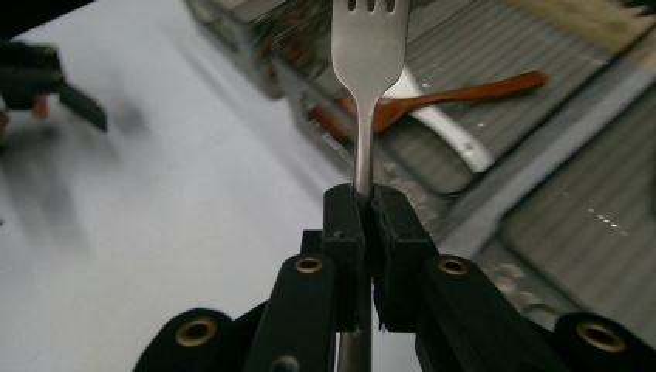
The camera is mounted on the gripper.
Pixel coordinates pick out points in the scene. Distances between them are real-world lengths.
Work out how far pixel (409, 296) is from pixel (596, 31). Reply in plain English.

They're about 33cm apart.

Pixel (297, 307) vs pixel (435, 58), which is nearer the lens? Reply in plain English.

Looks like pixel (297, 307).

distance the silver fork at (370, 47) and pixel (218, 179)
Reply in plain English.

Roughly 18cm in a straight line.

